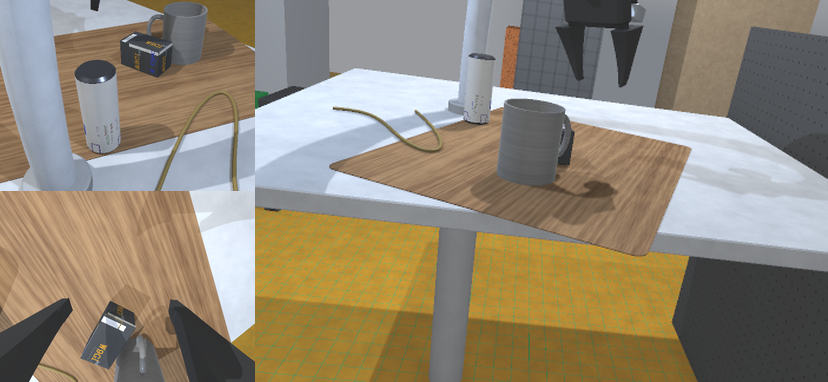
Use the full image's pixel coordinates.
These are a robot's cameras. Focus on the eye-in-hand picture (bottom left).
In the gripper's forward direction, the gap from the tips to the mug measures 21 mm.
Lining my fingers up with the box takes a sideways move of 29 mm left.
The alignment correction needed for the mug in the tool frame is 7 mm right and 143 mm down.
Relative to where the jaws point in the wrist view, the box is 99 mm down.
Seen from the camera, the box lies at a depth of 203 mm.
